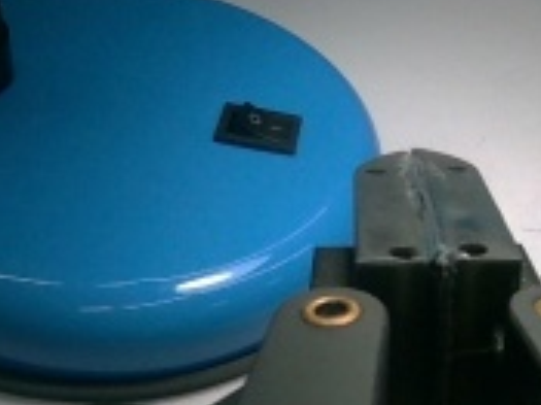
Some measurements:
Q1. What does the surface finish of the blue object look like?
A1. It is smooth and glossy, with bright white reflections along its curved edge.

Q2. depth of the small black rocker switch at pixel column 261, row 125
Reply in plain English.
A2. 18.4 cm or so.

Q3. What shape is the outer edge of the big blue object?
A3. Round, like a disc

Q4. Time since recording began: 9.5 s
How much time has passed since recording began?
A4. 9.5 s

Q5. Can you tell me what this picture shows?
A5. It shows a glossy blue rounded base with a small black switch on top, sitting on a pale surface beside the dark grey fingers of a gripper.

